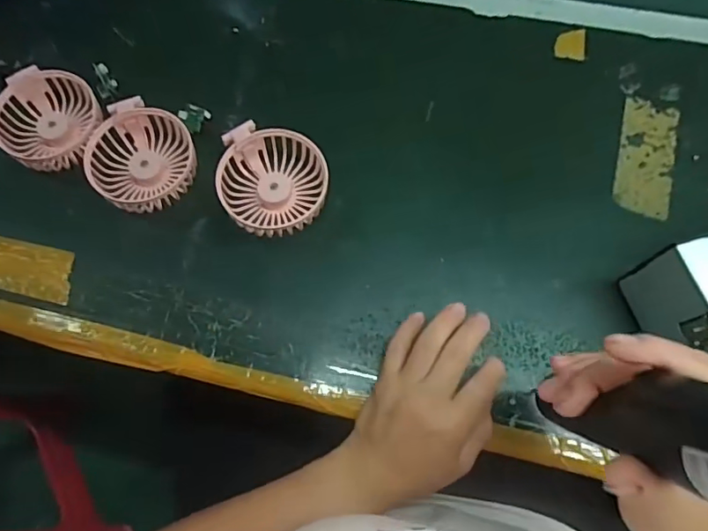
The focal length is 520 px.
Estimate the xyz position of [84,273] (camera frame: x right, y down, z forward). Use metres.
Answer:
(-0.231, 0.007, 0.424)

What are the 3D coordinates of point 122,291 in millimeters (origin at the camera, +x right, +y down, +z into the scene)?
(-192, 22, 412)

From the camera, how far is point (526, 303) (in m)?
0.421

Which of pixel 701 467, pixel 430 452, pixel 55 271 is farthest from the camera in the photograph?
pixel 55 271

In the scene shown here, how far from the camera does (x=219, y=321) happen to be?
40.4 cm

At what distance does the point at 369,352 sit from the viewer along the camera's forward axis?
0.401 metres

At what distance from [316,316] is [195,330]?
9.7cm

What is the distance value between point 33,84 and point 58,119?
3.8 centimetres

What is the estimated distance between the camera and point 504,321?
415 mm

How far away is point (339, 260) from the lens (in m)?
0.423

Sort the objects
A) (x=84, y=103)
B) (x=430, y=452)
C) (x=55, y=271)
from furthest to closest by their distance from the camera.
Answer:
(x=84, y=103)
(x=55, y=271)
(x=430, y=452)

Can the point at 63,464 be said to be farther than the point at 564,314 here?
Yes

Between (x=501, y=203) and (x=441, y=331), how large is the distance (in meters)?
0.144

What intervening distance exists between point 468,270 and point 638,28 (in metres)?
0.288

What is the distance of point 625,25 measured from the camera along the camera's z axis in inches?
20.11

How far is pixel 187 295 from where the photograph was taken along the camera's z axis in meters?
0.412

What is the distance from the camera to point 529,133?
0.472 metres

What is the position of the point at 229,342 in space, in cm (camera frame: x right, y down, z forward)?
(-9.9, 6.1, 39.9)

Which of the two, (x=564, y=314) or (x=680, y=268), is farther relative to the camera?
(x=564, y=314)

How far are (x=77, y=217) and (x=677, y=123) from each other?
52.6 cm

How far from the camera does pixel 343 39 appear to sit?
0.505m

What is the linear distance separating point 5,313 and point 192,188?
7.23 inches

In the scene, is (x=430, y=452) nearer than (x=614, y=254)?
Yes
